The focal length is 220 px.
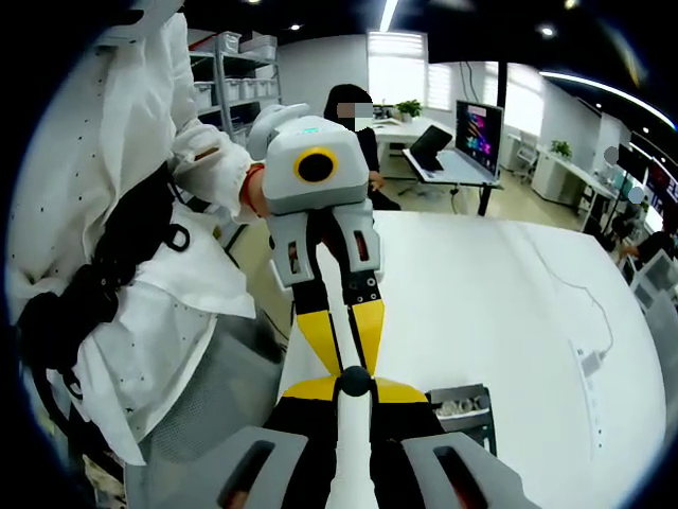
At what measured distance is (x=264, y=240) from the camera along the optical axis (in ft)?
5.93

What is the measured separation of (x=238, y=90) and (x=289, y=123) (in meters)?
2.13

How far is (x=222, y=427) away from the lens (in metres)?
0.21

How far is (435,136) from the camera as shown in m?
0.61

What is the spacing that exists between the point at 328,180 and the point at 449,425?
11.41 inches

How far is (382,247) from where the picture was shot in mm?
512

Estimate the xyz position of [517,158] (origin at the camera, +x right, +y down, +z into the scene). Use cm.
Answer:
(301.7, -198.4, 280.9)

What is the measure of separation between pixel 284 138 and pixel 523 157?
421.5cm

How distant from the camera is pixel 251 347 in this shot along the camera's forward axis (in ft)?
0.97

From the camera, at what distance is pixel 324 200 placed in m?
0.16

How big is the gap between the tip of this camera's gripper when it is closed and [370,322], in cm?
3.3

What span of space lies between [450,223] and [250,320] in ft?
1.81

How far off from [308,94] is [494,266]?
14.037 ft

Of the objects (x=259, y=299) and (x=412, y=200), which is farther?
(x=412, y=200)

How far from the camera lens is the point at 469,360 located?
0.31m

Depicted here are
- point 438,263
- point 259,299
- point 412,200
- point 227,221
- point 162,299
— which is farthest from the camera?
point 412,200

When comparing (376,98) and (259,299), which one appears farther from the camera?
(376,98)

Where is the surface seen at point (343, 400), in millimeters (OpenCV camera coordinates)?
(-6, 183, 280)

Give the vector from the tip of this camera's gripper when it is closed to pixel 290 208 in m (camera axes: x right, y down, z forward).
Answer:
(-0.047, -0.108, 0.036)

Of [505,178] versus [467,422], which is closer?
[467,422]

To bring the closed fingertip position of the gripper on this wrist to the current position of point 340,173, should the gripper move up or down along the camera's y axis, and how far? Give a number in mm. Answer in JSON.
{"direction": "up", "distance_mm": 127}

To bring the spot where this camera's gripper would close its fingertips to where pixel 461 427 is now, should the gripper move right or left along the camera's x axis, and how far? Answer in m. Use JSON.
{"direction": "right", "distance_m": 0.134}

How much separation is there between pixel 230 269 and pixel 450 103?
462.2 centimetres

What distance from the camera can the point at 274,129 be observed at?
134 mm

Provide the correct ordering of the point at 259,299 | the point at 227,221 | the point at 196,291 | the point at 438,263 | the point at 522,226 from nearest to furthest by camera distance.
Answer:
the point at 196,291, the point at 438,263, the point at 522,226, the point at 259,299, the point at 227,221

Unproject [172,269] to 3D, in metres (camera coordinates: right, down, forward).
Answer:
(-0.165, 0.000, 0.165)

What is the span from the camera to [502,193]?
241.7 cm
